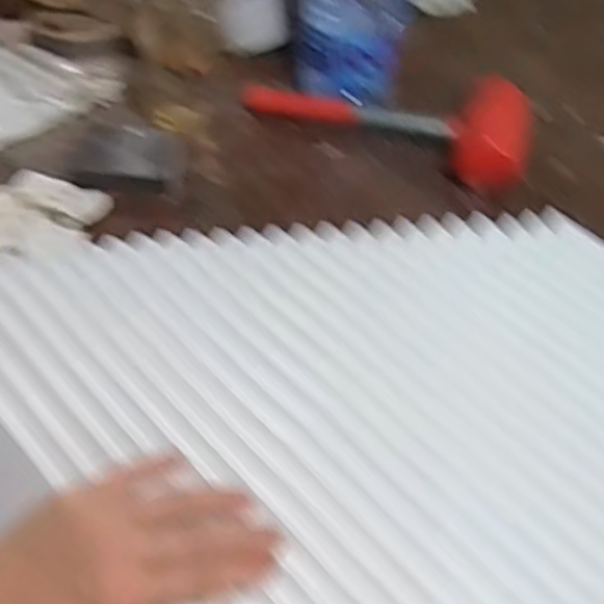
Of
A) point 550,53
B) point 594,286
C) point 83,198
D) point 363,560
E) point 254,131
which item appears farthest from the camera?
point 550,53

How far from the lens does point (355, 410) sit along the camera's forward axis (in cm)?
52.7

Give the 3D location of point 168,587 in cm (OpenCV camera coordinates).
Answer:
(-7.0, 15.1, 39.4)

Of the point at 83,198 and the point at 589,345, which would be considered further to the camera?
the point at 83,198

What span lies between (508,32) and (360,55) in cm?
29.5

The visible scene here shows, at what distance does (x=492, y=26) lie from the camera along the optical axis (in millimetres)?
996

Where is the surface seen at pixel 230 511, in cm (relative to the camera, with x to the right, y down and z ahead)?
(-4.1, 12.0, 42.9)

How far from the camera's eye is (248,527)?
42.3cm

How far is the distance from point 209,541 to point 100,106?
60.0 centimetres

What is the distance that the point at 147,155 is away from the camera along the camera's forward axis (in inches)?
29.62

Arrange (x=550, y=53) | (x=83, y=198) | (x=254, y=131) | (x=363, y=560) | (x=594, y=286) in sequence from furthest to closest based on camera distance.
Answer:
(x=550, y=53) → (x=254, y=131) → (x=83, y=198) → (x=594, y=286) → (x=363, y=560)

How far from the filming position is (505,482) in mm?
504

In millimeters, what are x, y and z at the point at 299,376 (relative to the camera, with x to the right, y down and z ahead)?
(-2, 53, 529)

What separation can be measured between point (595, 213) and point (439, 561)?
414 mm

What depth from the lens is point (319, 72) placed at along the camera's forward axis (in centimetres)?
81.7

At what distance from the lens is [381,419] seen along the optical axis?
52.6cm

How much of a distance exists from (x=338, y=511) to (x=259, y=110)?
1.543 ft

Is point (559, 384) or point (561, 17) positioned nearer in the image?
point (559, 384)

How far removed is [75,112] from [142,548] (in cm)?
58.9

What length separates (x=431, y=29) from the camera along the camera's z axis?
986 millimetres

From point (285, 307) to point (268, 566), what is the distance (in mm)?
192

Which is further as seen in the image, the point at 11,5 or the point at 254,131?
the point at 11,5

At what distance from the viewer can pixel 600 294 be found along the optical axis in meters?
0.55
